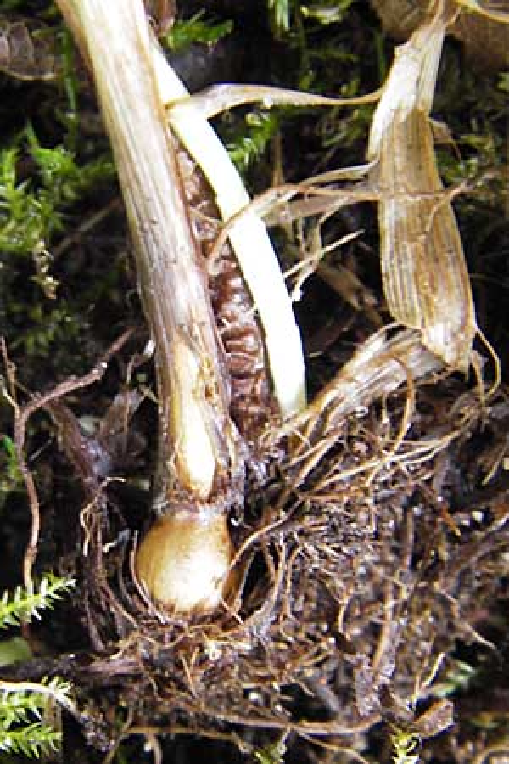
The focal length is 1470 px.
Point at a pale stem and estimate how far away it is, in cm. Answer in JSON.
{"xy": [241, 240], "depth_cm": 10.7}
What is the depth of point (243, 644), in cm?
11.1
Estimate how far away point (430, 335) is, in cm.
11.0
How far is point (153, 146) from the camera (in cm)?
10.3
